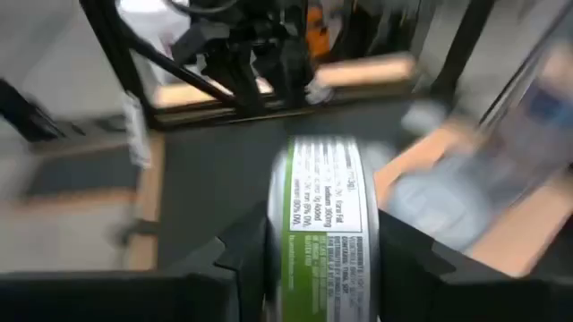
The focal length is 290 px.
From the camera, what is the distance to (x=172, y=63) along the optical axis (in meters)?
0.585

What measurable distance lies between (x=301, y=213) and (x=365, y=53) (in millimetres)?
2467

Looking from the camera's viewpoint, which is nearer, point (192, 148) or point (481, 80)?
point (192, 148)

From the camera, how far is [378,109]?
0.740 m

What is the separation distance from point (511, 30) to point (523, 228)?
367.6 centimetres

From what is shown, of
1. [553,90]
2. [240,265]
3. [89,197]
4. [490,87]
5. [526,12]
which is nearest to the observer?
[240,265]

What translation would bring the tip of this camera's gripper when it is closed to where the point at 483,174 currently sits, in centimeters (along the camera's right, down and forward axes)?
(21.1, -0.4, 21.4)

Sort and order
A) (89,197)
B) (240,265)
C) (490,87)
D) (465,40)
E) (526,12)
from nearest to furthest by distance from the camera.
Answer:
1. (240,265)
2. (89,197)
3. (465,40)
4. (490,87)
5. (526,12)

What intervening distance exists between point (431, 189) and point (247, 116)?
524 mm

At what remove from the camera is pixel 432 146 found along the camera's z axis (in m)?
0.439

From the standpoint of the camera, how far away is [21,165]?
615 millimetres

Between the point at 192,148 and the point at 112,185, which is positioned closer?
the point at 112,185

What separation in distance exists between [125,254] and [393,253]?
51.8 centimetres

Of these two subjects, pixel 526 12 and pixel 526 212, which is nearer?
pixel 526 212

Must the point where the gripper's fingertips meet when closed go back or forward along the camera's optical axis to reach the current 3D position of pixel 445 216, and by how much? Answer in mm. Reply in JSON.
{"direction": "forward", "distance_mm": 144}

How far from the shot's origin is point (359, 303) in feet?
0.252

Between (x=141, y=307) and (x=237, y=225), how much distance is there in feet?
0.151

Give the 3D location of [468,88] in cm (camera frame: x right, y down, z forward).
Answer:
(143.6, -59.0, 227.4)

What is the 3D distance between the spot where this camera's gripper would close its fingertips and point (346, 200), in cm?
2.6

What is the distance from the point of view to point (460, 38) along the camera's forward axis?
6.098 ft

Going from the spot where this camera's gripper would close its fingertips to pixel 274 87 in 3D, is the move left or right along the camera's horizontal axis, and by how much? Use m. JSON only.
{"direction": "left", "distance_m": 0.028}

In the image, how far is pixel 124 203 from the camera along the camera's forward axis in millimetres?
546

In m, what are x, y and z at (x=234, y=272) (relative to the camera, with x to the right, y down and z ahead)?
(-0.011, 0.022, 0.058)

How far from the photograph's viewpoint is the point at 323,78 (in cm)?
82.2

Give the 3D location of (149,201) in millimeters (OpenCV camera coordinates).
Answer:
(-263, 75, 548)

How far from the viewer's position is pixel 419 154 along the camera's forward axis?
1.403 ft

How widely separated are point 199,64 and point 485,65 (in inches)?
117.26
